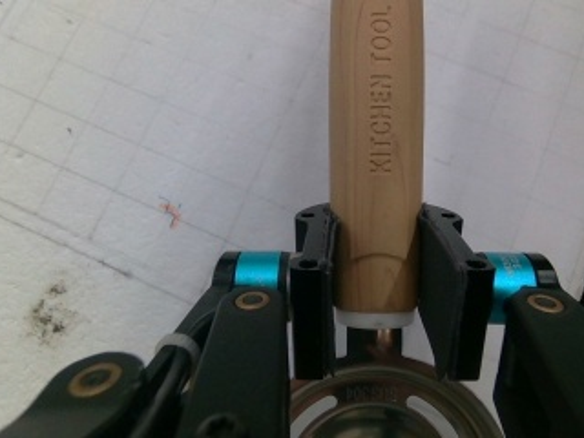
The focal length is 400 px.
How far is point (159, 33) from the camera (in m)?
0.159
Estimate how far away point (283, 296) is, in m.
0.074
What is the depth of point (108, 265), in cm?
14.3
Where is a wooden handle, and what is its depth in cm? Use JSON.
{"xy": [376, 50], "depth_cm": 8.9}
